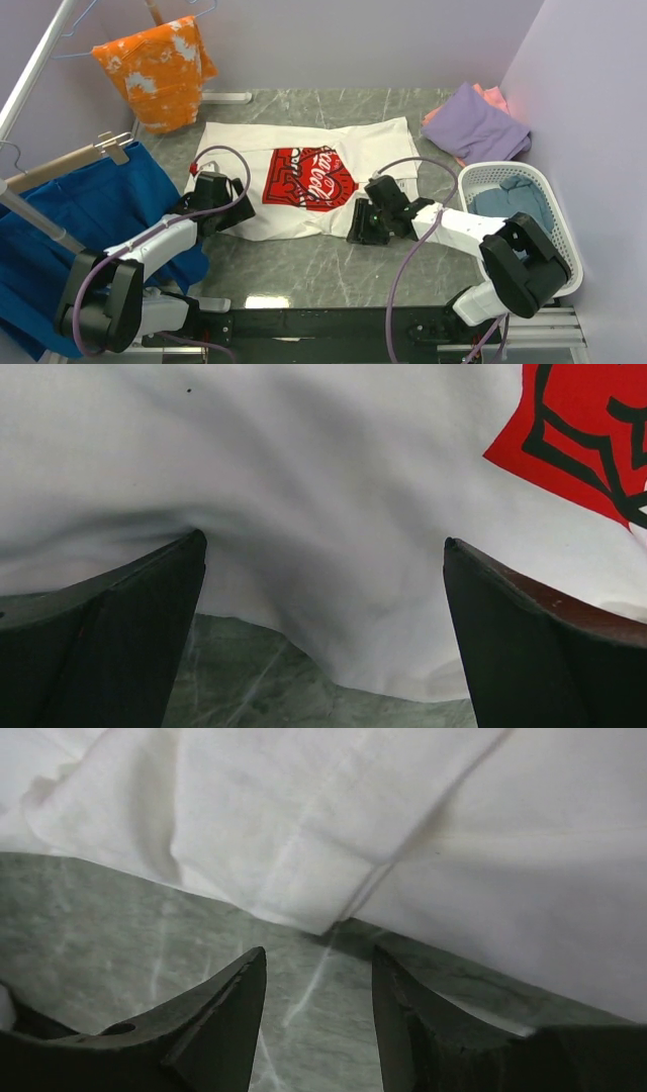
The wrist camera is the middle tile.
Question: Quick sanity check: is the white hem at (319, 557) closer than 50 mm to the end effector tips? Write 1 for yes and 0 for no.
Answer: 1

